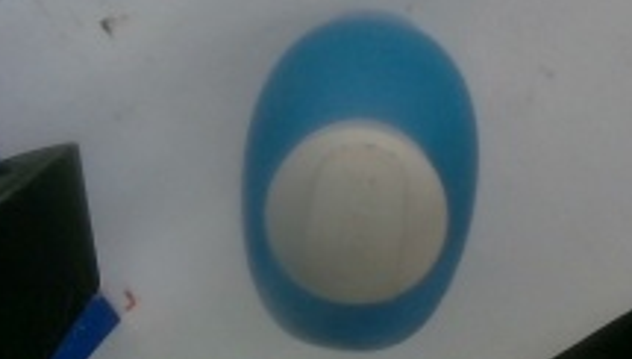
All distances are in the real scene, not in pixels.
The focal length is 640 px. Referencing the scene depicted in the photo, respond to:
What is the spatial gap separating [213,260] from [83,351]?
0.234 feet

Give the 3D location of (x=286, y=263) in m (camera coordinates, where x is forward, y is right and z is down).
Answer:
(0.115, -0.005, 0.015)

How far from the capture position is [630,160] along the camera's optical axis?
0.959ft

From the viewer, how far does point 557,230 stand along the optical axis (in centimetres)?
30.4

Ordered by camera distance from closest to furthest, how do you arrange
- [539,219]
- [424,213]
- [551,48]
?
[424,213] < [551,48] < [539,219]

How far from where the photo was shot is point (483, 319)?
31.8cm

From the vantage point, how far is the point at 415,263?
11.3 cm

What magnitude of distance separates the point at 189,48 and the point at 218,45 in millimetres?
14

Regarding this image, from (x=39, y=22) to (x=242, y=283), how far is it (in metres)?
0.16

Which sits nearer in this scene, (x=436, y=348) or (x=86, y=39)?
(x=86, y=39)

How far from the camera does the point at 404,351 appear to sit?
12.80 inches

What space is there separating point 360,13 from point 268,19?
0.04 metres

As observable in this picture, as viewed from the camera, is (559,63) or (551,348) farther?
(551,348)

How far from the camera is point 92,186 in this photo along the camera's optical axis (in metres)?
0.32

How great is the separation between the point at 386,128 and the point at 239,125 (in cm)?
19.6

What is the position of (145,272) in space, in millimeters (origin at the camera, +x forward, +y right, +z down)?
(325, -85, 46)

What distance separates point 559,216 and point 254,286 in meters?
0.15

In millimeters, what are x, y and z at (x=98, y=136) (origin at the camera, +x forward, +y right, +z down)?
(309, -104, -21)

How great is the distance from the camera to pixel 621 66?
282 millimetres

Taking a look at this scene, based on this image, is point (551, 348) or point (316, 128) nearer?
point (316, 128)

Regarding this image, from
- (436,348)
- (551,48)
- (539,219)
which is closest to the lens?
(551,48)

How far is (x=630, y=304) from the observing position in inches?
12.20

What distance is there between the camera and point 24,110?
1.013ft
